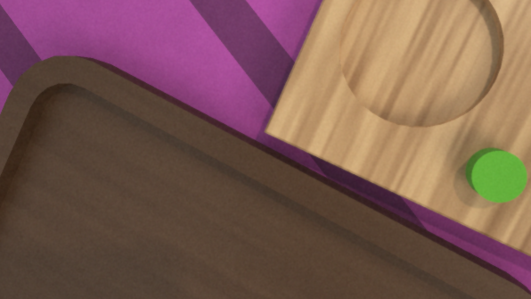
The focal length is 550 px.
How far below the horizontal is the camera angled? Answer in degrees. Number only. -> 79
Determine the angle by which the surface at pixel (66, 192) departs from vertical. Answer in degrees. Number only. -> 90
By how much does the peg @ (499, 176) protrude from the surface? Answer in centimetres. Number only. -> 0.7
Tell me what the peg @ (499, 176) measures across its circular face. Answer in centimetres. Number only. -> 1.1
